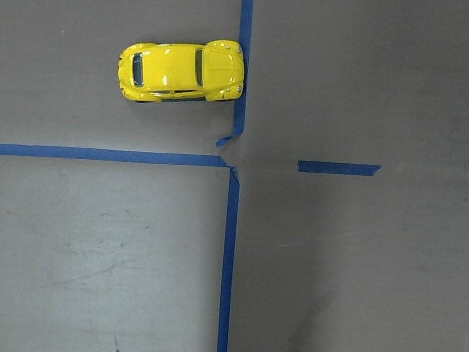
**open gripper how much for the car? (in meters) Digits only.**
0.043

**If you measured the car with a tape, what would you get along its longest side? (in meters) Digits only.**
0.105

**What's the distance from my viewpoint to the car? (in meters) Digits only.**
0.374

